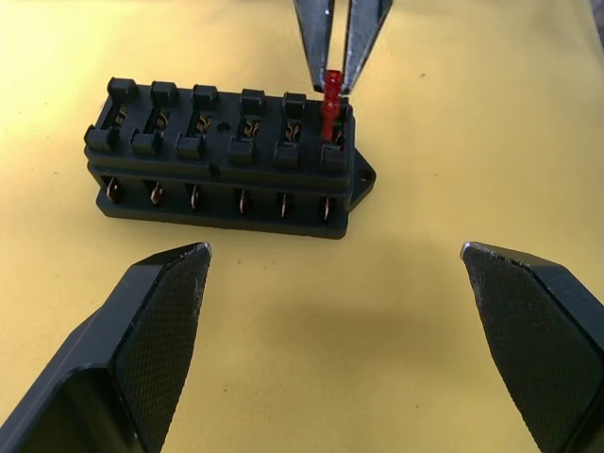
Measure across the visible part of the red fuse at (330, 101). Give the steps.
Real size ≈ 2.4 cm
Opposite edges: (326, 139), (334, 71)
Size in pixels = √((334 − 326)² + (139 − 71)²) = 68 px
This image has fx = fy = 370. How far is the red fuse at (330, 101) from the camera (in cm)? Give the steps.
Depth = focal length × real size ÷ size in pixels = 370 × 2.4 ÷ 68 = 13.1 cm
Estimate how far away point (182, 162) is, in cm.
13.0
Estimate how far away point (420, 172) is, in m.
0.163
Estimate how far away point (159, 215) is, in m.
0.145
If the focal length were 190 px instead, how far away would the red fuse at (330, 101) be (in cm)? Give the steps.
Depth = focal length × real size ÷ size in pixels = 190 × 2.4 ÷ 68 = 6.7 cm
